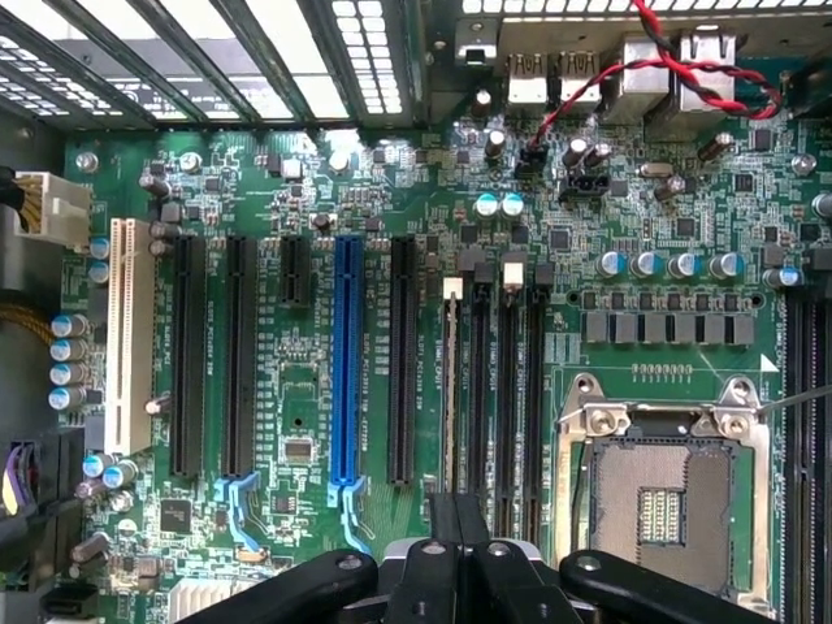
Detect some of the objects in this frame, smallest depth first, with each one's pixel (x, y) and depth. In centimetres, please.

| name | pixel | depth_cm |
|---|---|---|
| white power connector | [63, 207] | 18.1 |
| green motherboard | [362, 328] | 19.1 |

